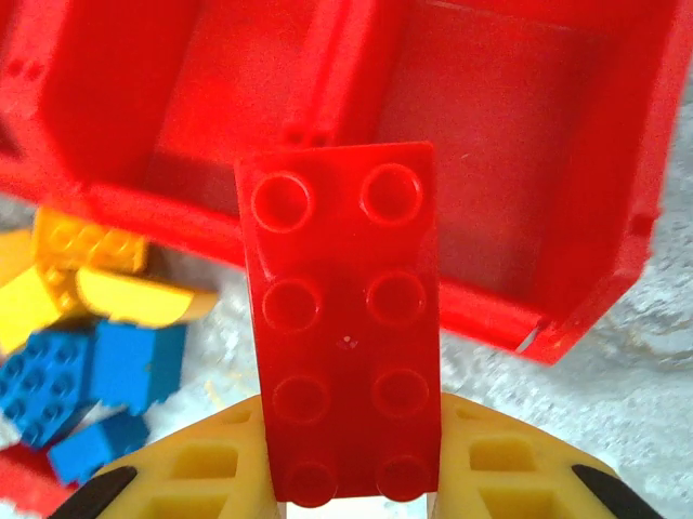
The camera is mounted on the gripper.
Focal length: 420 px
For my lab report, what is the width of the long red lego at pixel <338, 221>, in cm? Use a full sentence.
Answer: Edge to edge, the long red lego at pixel <338, 221> spans 3.1 cm.
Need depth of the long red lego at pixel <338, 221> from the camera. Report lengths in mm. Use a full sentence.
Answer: From the viewpoint of this photo, the long red lego at pixel <338, 221> is 68 mm away.
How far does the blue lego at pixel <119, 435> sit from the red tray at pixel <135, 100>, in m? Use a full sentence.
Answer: The vector from the red tray at pixel <135, 100> to the blue lego at pixel <119, 435> has a length of 0.174 m.
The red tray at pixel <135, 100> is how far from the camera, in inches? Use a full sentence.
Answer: The red tray at pixel <135, 100> has a depth from the camera of 8.6 in.
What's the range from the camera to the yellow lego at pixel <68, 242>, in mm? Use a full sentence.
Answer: The z-distance from the camera to the yellow lego at pixel <68, 242> is 228 mm.
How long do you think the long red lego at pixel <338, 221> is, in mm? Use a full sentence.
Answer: At full length, the long red lego at pixel <338, 221> measures close to 61 mm.
